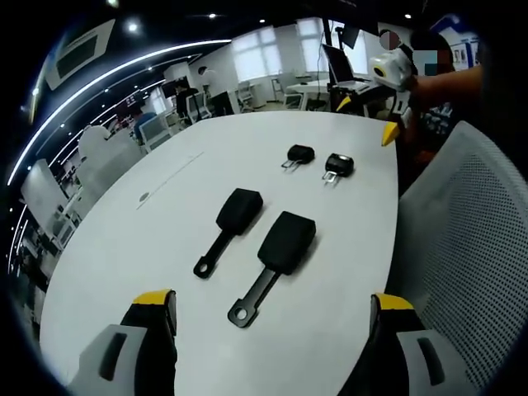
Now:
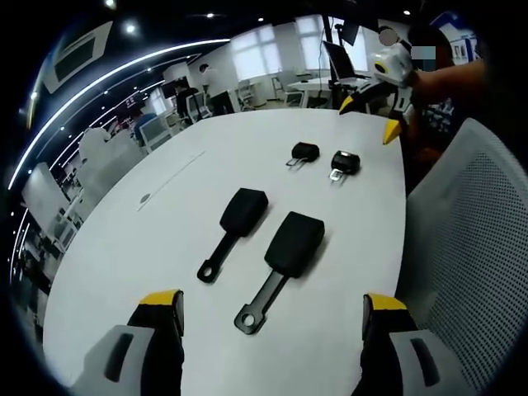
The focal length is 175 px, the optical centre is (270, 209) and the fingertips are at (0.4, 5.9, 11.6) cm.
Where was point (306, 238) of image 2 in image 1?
[297, 236]
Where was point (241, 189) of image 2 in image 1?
[237, 189]
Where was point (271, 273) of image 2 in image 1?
[263, 270]
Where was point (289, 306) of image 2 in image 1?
[281, 301]
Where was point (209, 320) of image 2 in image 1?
[203, 314]
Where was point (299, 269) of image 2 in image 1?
[290, 266]
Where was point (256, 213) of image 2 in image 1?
[251, 212]
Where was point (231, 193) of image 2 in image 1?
[227, 194]
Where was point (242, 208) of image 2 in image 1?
[237, 207]
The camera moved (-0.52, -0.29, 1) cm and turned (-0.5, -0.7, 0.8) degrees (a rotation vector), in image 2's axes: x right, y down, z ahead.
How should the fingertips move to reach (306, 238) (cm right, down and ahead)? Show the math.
Same point in image 1: (297, 236)
Lens distortion: small
Without the rotation = (297, 236) rotated by (0.5, 0.7, -0.8) degrees = (300, 234)
Disparity in x = 300 − 306 = -6 px, too small to triangulate
Estimated depth ≈ 19.2 cm
Right of the camera = (x − centre x) × depth / focal length = (306 − 270) × 19.2 / 175 = 3.9 cm
Down from the camera = (y − centre y) × depth / focal length = (238 − 209) × 19.2 / 175 = 3.2 cm
From the fingertips = (right, down, depth) − fingertips = (3.9, 3.2, 19.2) − (0.4, 5.9, 11.6) = (3.5, -2.7, 7.6) cm
Between the fingers? no
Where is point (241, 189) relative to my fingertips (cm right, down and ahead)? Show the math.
Same point in image 1: (237, 189)
Lens distortion: small
Without the rotation = (237, 189) rotated by (0.5, 0.7, -0.8) degrees = (239, 188)
Disparity in x = 239 − 241 = -2 px, too small to triangulate
Estimated depth ≈ 27.7 cm
Right of the camera = (x − centre x) × depth / focal length = (241 − 270) × 27.7 / 175 = -4.6 cm
Down from the camera = (y − centre y) × depth / focal length = (189 − 209) × 27.7 / 175 = -3.2 cm
From the fingertips = (right, down, depth) − fingertips = (-4.6, -3.2, 27.7) − (0.4, 5.9, 11.6) = (-5.0, -9.1, 16.1) cm
Between the fingers? no
